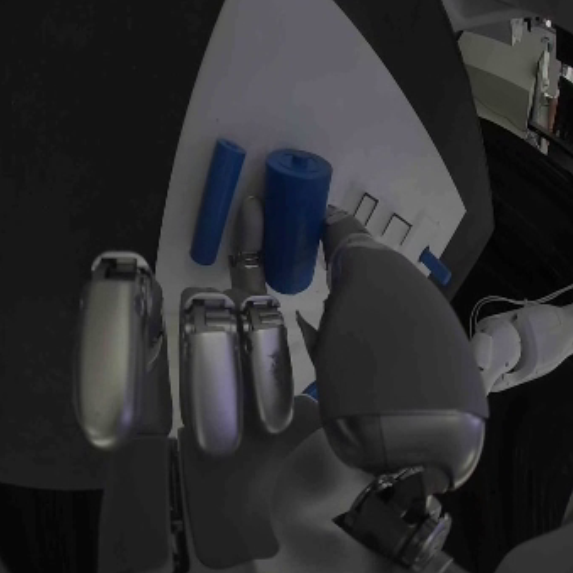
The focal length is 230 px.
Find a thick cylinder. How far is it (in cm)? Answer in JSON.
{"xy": [298, 183], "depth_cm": 10.5}
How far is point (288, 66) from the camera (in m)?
0.094
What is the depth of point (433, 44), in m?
0.124
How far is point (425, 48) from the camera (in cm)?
12.3
